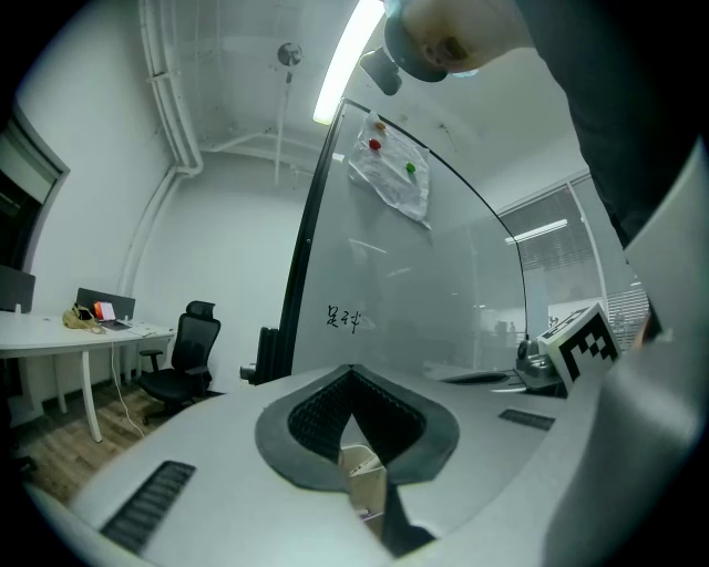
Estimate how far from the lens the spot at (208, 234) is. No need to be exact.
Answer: The camera is 165 cm from the spot at (208, 234).
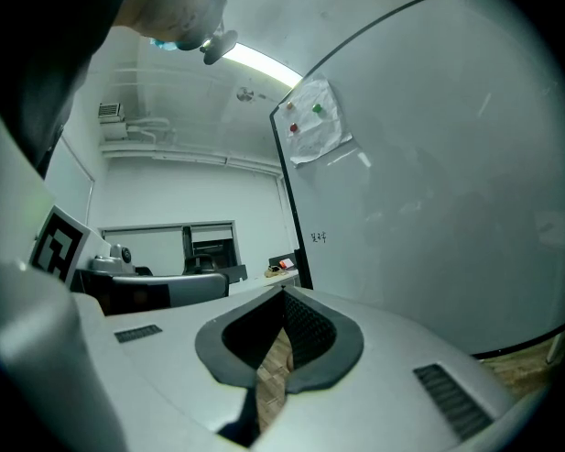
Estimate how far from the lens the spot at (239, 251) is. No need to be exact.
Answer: The camera is 231 cm from the spot at (239, 251).
